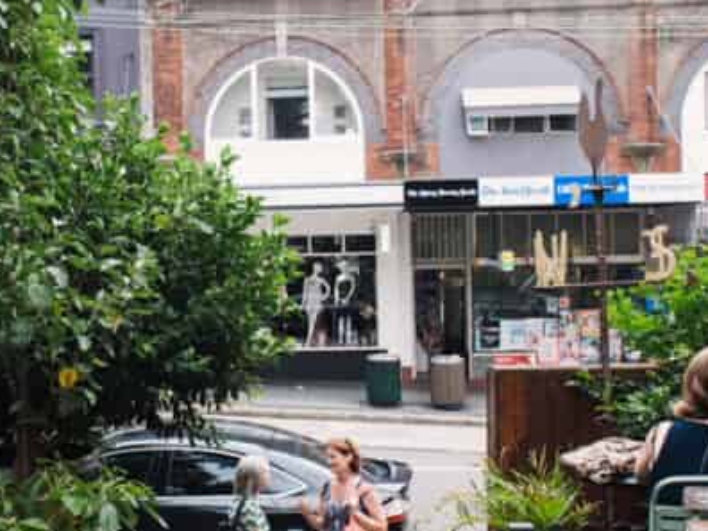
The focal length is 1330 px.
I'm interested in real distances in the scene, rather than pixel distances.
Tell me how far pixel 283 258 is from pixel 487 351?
19.6 m

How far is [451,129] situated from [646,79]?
3.90 metres

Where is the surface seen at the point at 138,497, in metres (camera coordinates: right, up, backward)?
(-0.97, -1.05, -5.92)

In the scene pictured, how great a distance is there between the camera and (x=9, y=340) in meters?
5.27

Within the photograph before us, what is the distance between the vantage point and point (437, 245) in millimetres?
27050

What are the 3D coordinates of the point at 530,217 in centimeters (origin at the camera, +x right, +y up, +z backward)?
(345, 95, -2688)

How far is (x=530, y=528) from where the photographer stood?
5.54 metres

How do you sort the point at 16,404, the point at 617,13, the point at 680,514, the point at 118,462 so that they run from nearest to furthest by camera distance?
1. the point at 680,514
2. the point at 16,404
3. the point at 118,462
4. the point at 617,13

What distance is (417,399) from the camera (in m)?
25.6

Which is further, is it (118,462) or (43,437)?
(118,462)

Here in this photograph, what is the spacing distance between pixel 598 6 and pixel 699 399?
22.1 m

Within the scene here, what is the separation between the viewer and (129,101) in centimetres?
747

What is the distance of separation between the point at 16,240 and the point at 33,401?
47.4 inches

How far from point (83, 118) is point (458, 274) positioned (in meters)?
20.5

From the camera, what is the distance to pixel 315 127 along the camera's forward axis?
27.3 meters

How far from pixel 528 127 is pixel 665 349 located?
19356 millimetres

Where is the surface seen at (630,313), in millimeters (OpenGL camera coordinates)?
(1666, -294, -8327)

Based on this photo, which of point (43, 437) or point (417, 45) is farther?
point (417, 45)

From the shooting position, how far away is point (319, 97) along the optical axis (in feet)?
89.5

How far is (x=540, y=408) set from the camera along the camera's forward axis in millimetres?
8214

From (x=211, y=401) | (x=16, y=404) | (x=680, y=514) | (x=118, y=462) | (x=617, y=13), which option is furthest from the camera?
(x=617, y=13)

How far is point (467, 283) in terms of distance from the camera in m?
27.0
